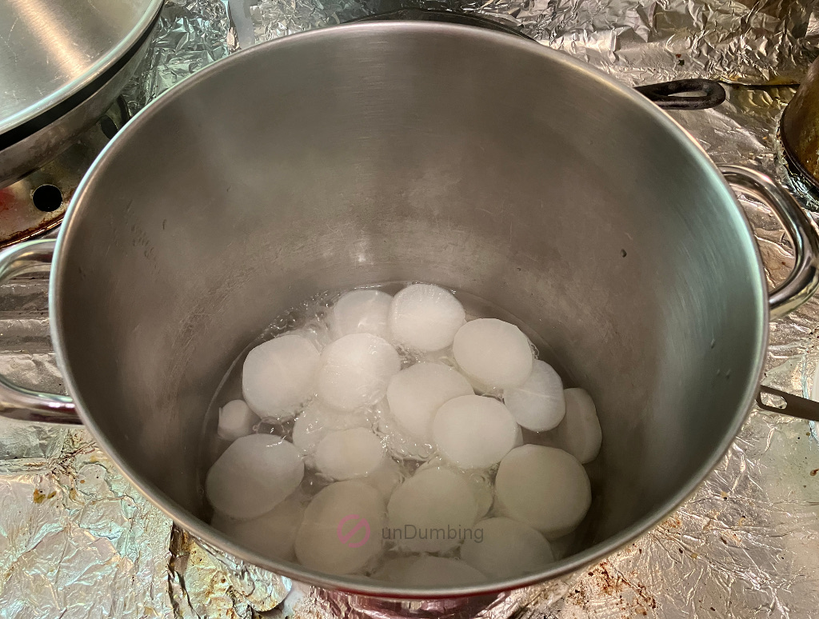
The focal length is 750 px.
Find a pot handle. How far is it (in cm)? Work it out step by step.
Location: (679, 89)
Endpoints: (635, 89), (725, 94)
Span in the image = sqrt((725 - 635)**2 + (94 - 89)**2) = 90 px
Real span ~ 5.2 cm
Depth = focal length * real span / span in the image = 750 * 5.2 / 90 = 43.3 cm
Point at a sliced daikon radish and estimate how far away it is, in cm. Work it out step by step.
Location: (253, 476)
Endpoints: (209, 501), (297, 449)
Span in the image = sqrt((297 - 209)**2 + (501 - 449)**2) = 102 px
Real span ~ 5.2 cm
Depth = focal length * real span / span in the image = 750 * 5.2 / 102 = 38.2 cm
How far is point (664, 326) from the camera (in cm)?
36.0
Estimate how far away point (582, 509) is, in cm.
37.2
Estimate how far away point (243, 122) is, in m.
0.358
